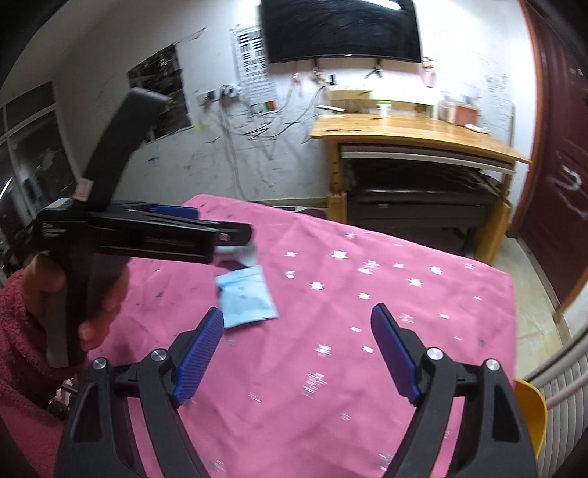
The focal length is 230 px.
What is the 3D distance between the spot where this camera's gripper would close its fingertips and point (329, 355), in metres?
0.07

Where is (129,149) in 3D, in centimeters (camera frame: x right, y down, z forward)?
(-9.4, -5.8, 9.3)

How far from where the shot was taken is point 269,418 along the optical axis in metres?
0.14

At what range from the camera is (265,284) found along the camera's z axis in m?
0.24

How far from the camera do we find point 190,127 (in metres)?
1.42

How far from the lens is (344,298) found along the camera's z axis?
0.698ft

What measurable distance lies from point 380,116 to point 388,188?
0.53 meters

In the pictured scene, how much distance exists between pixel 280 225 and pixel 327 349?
191mm

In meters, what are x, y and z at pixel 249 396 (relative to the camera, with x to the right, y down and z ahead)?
(-0.036, 0.115, 0.149)

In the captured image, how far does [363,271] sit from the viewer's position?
0.770 feet

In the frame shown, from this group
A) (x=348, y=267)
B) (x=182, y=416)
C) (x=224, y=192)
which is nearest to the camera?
(x=182, y=416)

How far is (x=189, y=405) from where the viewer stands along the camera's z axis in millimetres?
142

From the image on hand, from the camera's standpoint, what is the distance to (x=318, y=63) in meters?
1.03

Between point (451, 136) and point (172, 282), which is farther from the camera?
point (451, 136)

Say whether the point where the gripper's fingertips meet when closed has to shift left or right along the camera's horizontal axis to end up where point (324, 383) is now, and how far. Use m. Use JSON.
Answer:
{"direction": "right", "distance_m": 0.021}

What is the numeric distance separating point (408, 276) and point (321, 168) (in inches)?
56.93

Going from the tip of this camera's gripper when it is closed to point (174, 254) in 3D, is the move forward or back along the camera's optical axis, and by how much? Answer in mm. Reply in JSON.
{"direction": "back", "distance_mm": 19}

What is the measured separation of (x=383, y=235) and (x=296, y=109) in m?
1.35

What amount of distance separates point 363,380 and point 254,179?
1693 millimetres

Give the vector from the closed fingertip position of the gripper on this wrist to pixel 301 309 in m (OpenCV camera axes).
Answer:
(0.005, 0.019, 0.082)

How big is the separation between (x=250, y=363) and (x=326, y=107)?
134.5 centimetres

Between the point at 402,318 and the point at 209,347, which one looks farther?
the point at 402,318

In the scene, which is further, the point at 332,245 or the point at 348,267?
the point at 332,245

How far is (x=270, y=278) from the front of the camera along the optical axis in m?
0.25

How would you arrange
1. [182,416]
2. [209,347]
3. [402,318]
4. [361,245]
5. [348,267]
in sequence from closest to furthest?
[209,347]
[182,416]
[402,318]
[348,267]
[361,245]

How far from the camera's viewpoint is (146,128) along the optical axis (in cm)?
9.5

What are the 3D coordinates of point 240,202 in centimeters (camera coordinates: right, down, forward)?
(-9.7, -8.6, 38.5)
